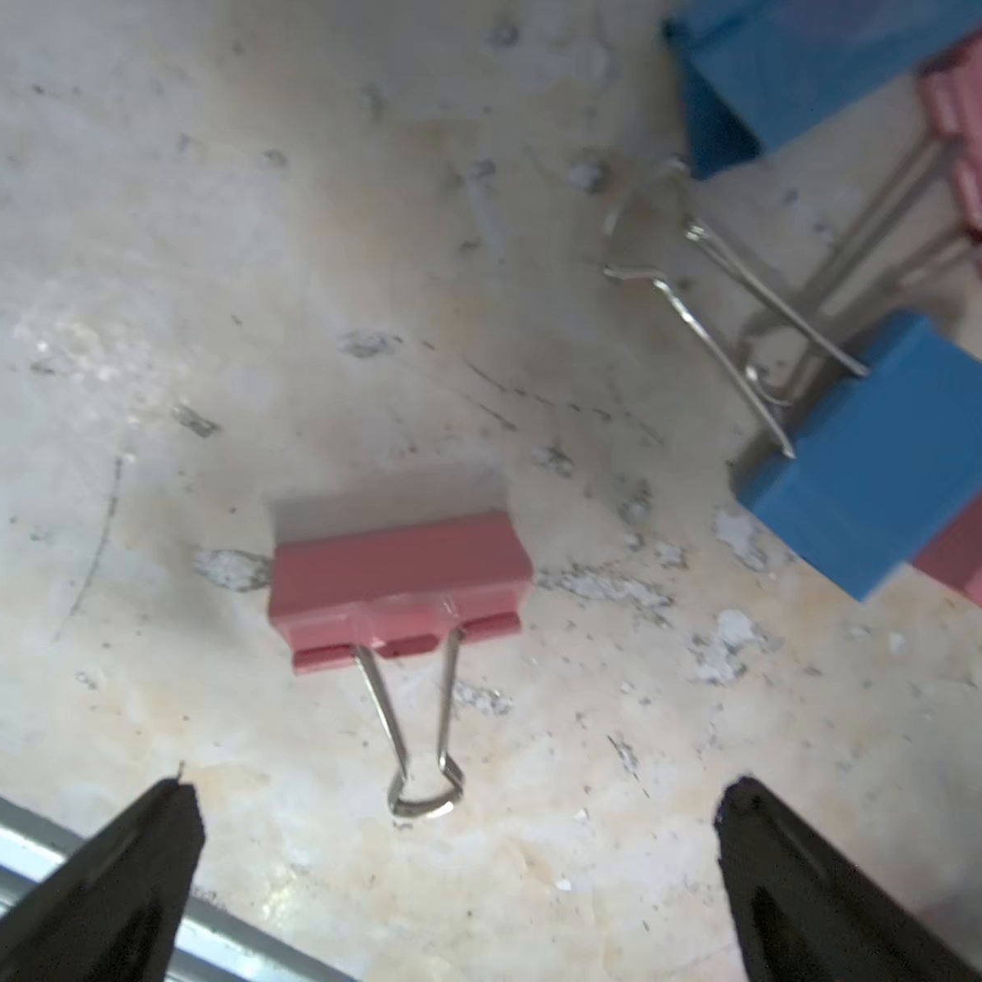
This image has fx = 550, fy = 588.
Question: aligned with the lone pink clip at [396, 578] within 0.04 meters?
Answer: Yes.

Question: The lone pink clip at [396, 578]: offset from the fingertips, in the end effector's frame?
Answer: 0.015 meters left, then 0.024 meters up, then 0.029 meters forward.

